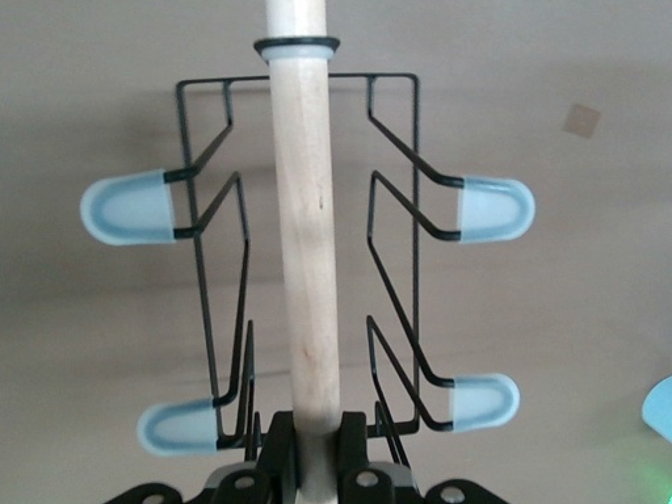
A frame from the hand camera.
Input: Does the spot at <49, 151> fall at a range of less than 48 cm from the camera?
a: Yes b: No
Output: a: Yes
Input: Does the spot at <376, 444> fall at a range of less than 90 cm from the camera?
a: No b: Yes
Output: b: Yes
Input: Does the spot at <348, 138> fall at a range of less than 20 cm from the camera?
a: Yes b: No
Output: b: No
Input: Does the spot at <487, 253> fall at a range of less than 87 cm from the camera?
a: Yes b: No
Output: a: Yes
